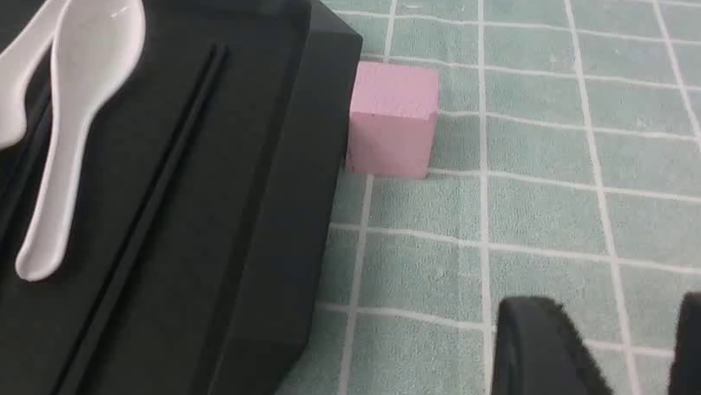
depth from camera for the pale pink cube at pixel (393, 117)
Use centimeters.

approximately 30.8 centimeters

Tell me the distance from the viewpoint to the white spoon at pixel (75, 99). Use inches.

approximately 12.7 inches

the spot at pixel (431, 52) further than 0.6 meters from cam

nope

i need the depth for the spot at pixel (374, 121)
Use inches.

approximately 12.2 inches

